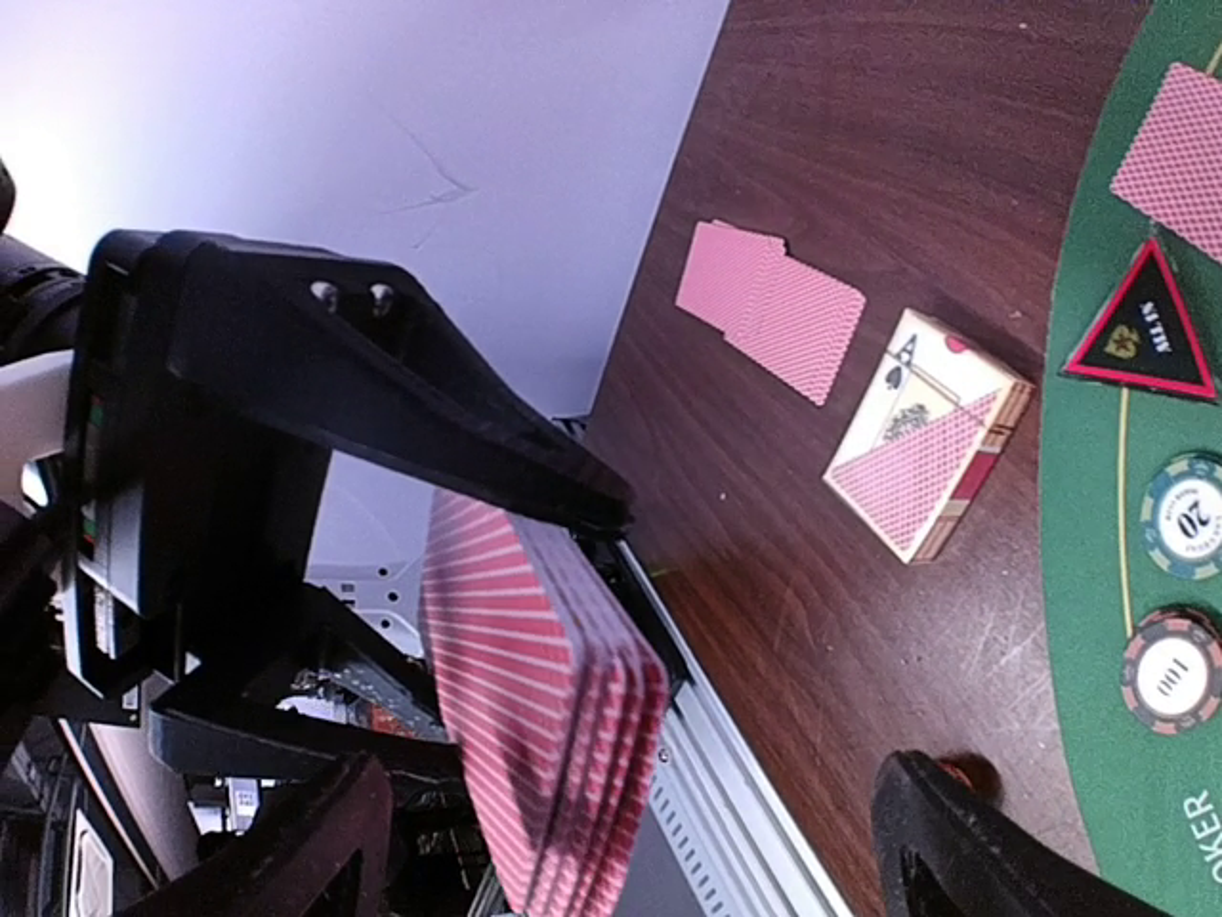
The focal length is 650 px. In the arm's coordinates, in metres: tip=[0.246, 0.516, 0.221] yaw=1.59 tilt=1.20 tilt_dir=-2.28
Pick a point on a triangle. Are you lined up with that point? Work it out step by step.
Triangle: at (1138, 344)
Going straight down, the gripper lands at: (630, 801)
Gap right in the image ≈ 0.033 m
Gap up in the image ≈ 0.107 m
Image right, in the arm's axes = (cos(yaw), sin(yaw)) = (cos(1.59), sin(1.59)) = (-0.019, 1.000)
Image up, in the arm's axes = (-sin(yaw), cos(yaw)) = (-1.000, -0.019)
Move = gap right · image right + gap up · image up = 0.033 · (-0.019, 1.000) + 0.107 · (-1.000, -0.019) = (-0.108, 0.031) m
New position = tip + move = (0.246, 0.516) + (-0.108, 0.031) = (0.138, 0.547) m
Distance to move = √((-0.108)² + 0.031²) = 0.112 m
Lined up (within 0.02 m)? 0.112 ≥ 0.02, so no
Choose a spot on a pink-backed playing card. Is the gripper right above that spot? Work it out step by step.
Pink-backed playing card: at (799, 323)
Going straight down, the gripper lands at: (630, 801)
Gap right in the image ≈ -0.145 m, ignoring height (the point only appears right of the landing spot because of the viewpoint)
Gap up in the image ≈ 0.187 m
Image right, in the arm's axes = (cos(yaw), sin(yaw)) = (cos(1.59), sin(1.59)) = (-0.019, 1.000)
Image up, in the arm's axes = (-sin(yaw), cos(yaw)) = (-1.000, -0.019)
Move = gap right · image right + gap up · image up = -0.145 · (-0.019, 1.000) + 0.187 · (-1.000, -0.019) = (-0.184, -0.149) m
New position = tip + move = (0.246, 0.516) + (-0.184, -0.149) = (0.062, 0.367) m
Distance to move = √((-0.184)² + (-0.149)²) = 0.237 m
Lined up (within 0.02 m)? 0.237 ≥ 0.02, so no
